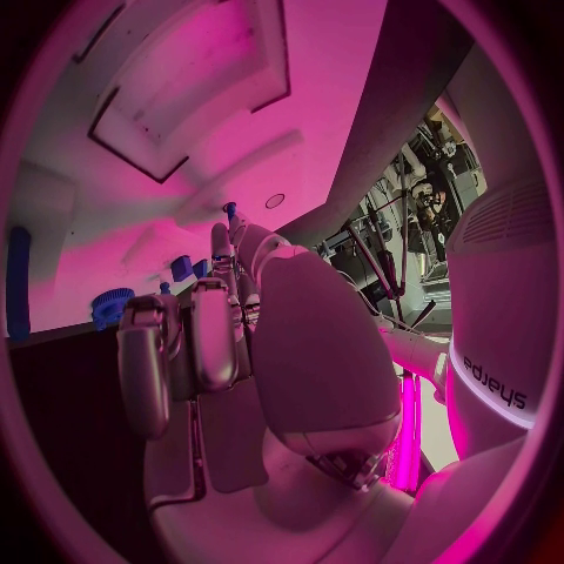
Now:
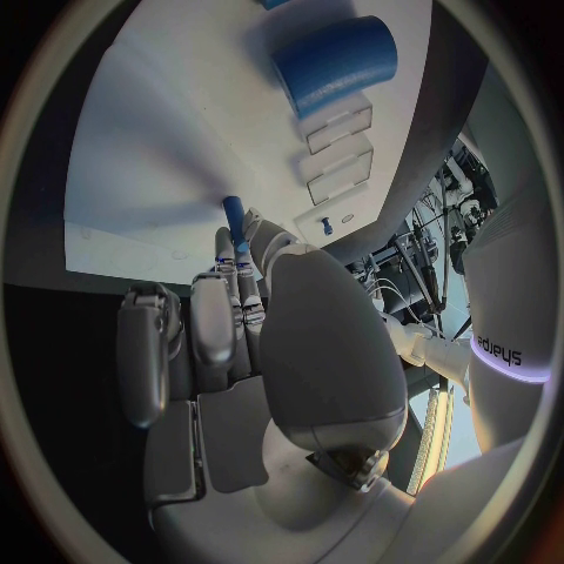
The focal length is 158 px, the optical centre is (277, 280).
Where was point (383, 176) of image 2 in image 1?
[335, 125]
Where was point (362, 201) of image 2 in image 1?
[299, 171]
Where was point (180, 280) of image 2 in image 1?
[69, 319]
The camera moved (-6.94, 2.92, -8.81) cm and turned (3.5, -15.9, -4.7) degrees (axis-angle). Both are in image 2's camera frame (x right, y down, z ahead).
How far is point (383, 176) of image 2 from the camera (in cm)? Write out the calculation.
Match in image 1: (335, 125)
Lens distortion: too large to triangulate
Depth by eye: about 17.3 cm
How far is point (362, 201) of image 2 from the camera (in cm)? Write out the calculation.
Match in image 1: (299, 171)
Lens distortion: too large to triangulate
Depth by eye: about 21.7 cm
